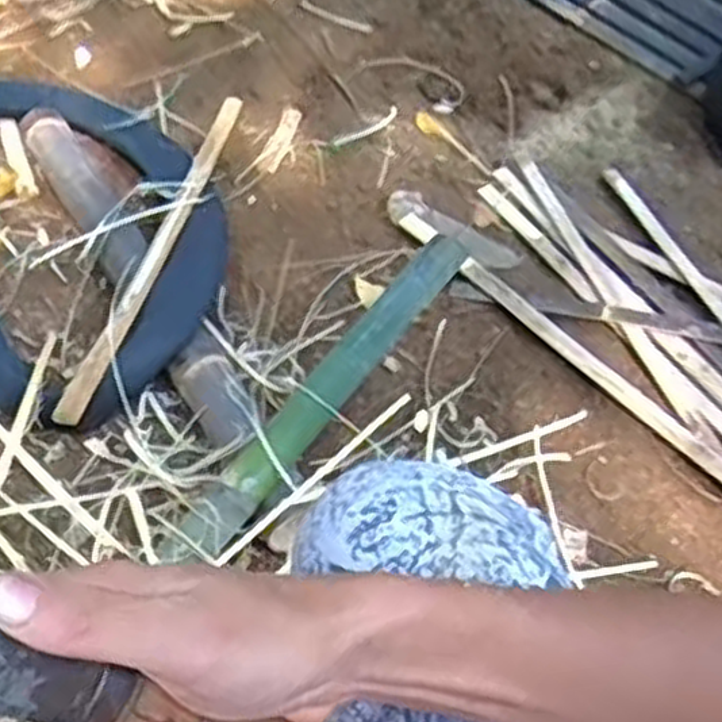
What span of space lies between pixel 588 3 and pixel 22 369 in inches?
43.75

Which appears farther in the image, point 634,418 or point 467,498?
point 634,418

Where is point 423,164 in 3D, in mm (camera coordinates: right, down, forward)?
(86, -264, 1388)

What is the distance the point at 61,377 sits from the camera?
1127mm

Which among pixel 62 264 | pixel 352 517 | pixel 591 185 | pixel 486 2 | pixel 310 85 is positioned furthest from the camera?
pixel 486 2

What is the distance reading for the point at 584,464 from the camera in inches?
41.75

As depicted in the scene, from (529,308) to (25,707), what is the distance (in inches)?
37.71

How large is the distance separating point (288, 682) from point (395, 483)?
0.609ft

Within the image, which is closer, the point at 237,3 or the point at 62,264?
the point at 62,264

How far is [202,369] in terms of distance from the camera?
106.2 centimetres

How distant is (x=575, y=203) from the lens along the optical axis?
1.33m

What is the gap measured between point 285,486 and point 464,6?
104.9 centimetres

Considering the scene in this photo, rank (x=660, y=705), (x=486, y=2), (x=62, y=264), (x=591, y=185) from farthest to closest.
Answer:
(x=486, y=2) → (x=591, y=185) → (x=62, y=264) → (x=660, y=705)

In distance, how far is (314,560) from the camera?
0.47m

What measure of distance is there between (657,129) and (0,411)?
991 millimetres

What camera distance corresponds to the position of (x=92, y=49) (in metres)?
1.57

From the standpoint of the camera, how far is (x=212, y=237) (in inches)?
49.15

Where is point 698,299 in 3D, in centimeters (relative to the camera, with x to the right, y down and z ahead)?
(40.8, -7.2, 121.7)

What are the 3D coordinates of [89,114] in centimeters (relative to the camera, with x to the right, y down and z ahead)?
(-36.6, -32.9, 138.5)

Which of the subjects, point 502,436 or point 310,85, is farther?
point 310,85

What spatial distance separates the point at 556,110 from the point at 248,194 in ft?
1.62

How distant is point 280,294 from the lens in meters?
1.22

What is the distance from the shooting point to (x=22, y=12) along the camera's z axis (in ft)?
5.45
